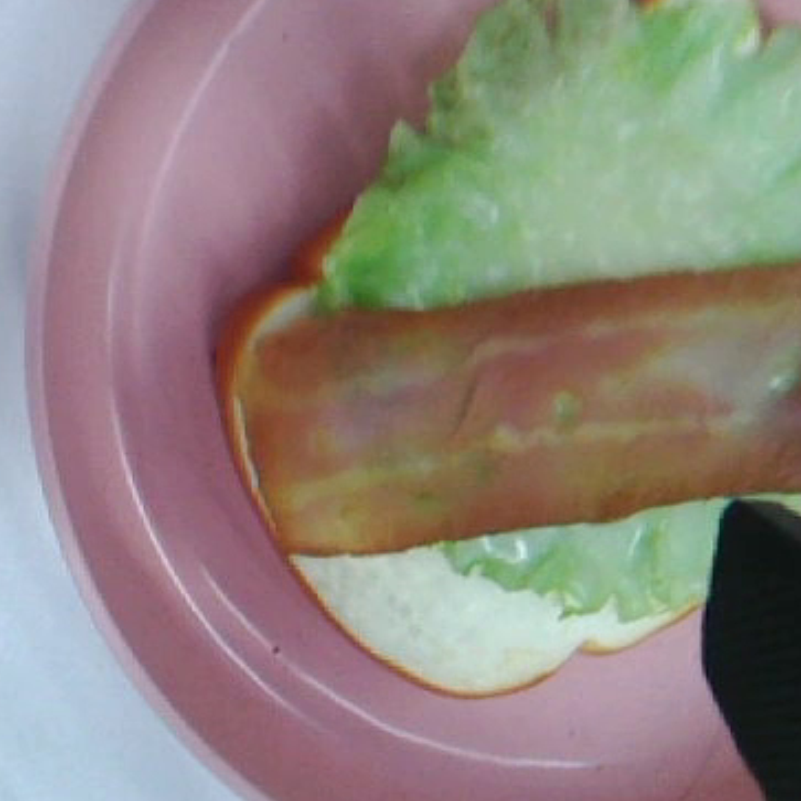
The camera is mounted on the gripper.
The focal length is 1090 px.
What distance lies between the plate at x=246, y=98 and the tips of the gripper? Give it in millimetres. 122
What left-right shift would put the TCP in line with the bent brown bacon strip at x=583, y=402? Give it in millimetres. 56 right
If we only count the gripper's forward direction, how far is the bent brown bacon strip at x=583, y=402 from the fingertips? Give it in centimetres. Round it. 7
